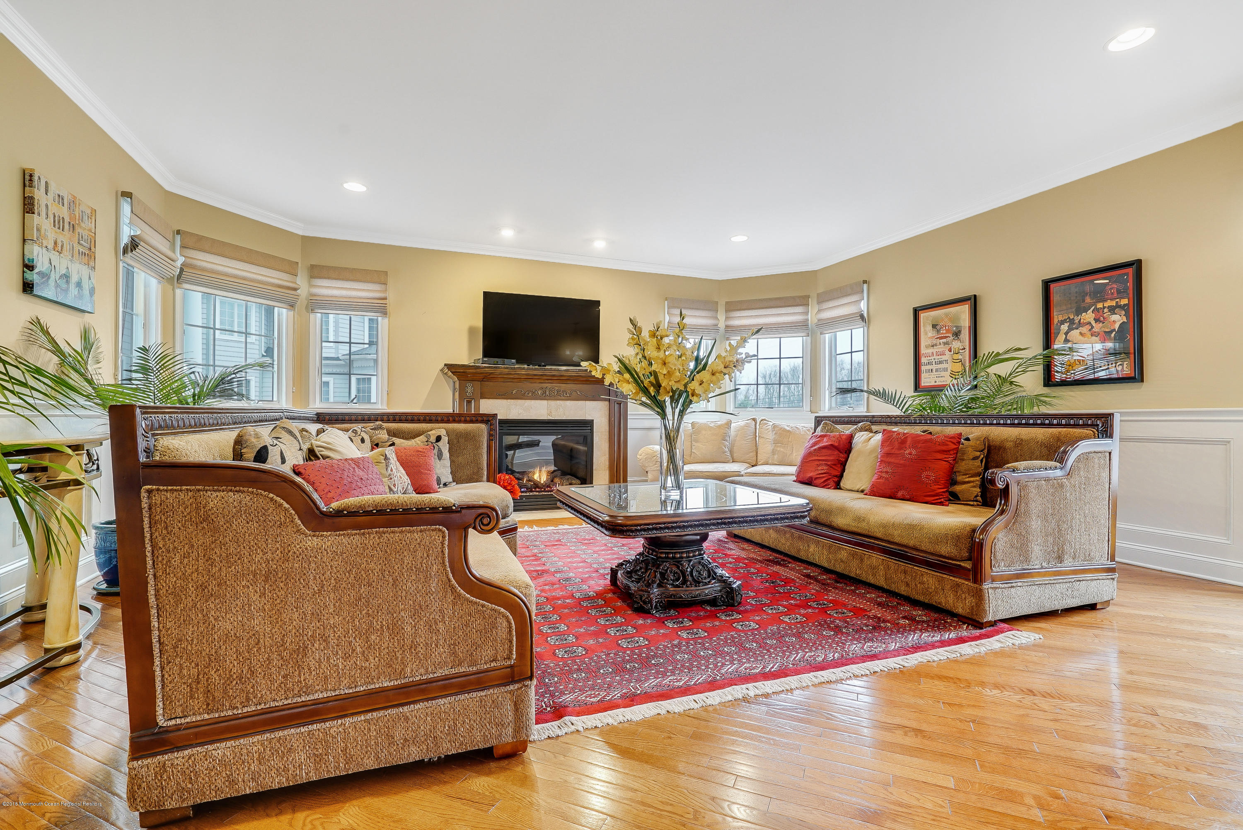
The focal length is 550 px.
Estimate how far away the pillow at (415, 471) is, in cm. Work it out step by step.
Endpoints: (416, 446), (416, 493)
True size ≈ 31.3 cm
Size in the image = 493 - 446 = 47 px
Depth = focal length × true size / size in the image = 550 × 31.3 / 47 = 366.3 cm
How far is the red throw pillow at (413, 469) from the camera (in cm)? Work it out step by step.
Endpoints: (416, 446), (416, 493)
True size ≈ 31.2 cm
Size in the image = 493 - 446 = 47 px
Depth = focal length × true size / size in the image = 550 × 31.2 / 47 = 365.1 cm
